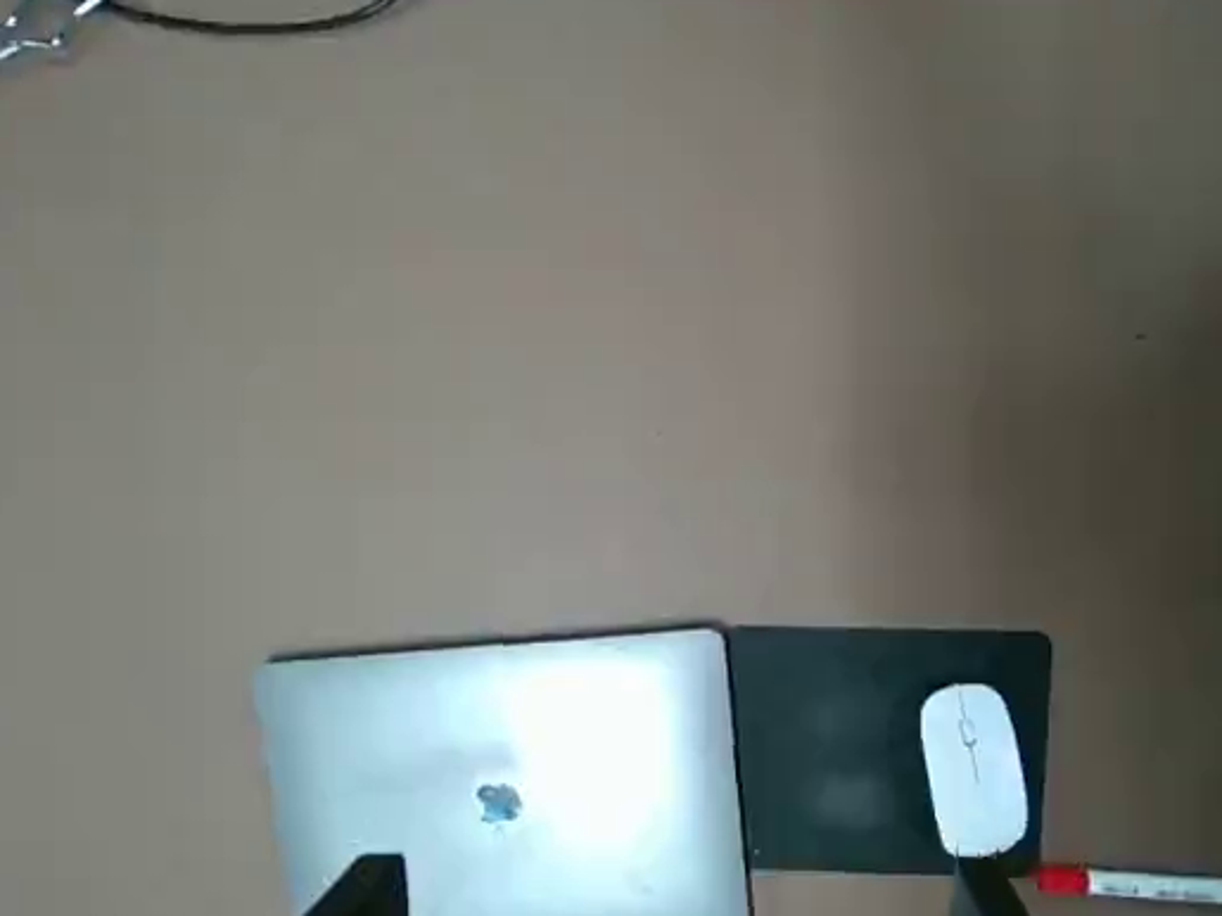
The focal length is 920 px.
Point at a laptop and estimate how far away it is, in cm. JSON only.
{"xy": [549, 781], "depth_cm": 59.2}
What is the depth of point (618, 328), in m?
0.568
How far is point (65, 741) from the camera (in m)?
0.606
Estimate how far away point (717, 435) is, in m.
0.574
